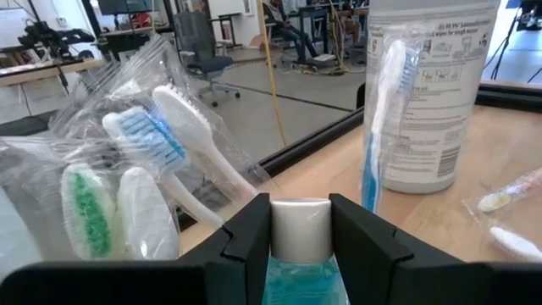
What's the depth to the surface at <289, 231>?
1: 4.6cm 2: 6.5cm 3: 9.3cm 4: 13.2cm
3
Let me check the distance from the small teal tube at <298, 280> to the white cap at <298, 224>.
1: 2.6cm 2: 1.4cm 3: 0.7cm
1
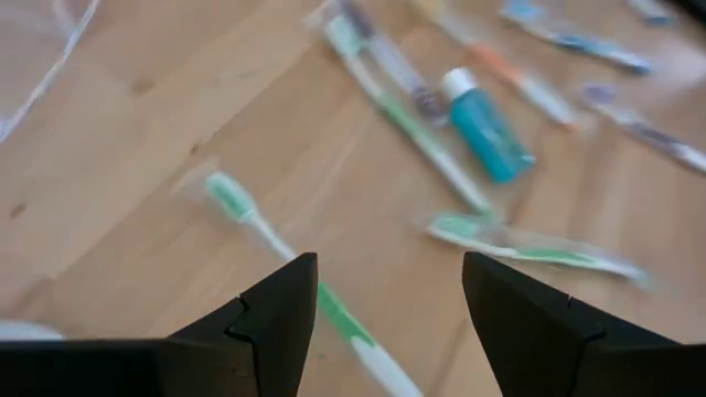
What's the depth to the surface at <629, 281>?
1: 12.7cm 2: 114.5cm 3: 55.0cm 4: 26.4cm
4
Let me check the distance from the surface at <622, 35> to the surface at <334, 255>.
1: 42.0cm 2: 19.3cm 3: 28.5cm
1
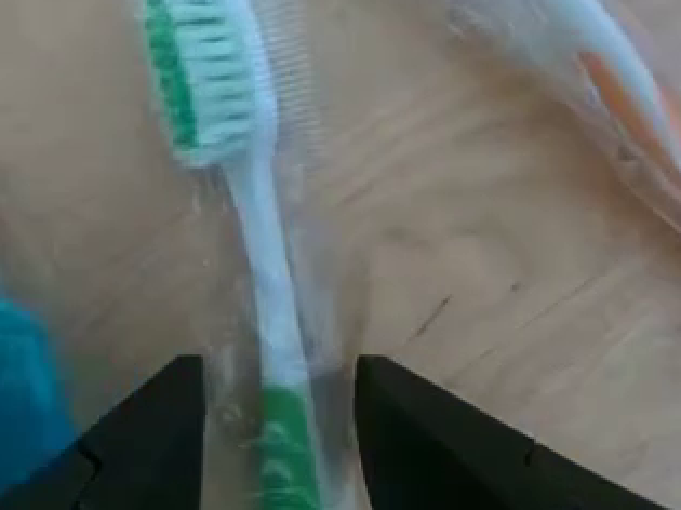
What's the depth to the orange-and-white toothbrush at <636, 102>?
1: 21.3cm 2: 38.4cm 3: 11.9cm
3
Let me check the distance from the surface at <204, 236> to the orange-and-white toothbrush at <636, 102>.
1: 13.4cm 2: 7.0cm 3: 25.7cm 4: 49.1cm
2
